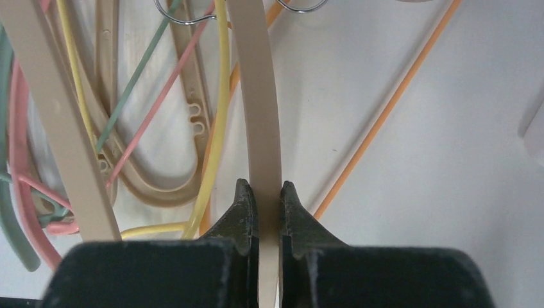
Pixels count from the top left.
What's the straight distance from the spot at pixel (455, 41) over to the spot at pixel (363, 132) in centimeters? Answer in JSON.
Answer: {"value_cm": 9.5}
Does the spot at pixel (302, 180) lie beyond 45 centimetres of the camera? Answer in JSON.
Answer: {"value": false}
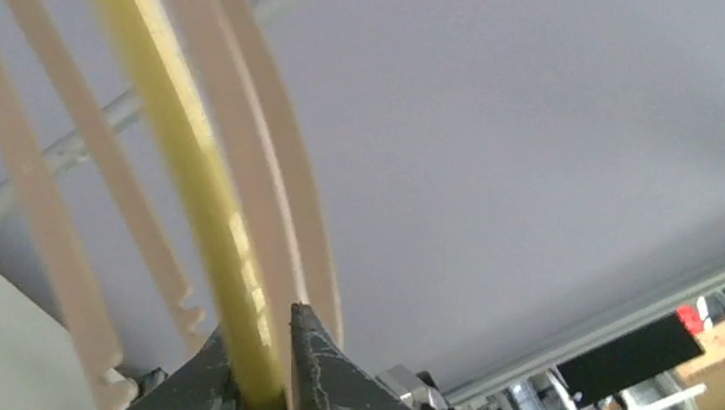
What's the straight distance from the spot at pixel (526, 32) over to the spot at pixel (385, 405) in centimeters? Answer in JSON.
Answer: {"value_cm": 65.9}
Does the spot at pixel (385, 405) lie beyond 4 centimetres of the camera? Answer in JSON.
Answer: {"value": true}
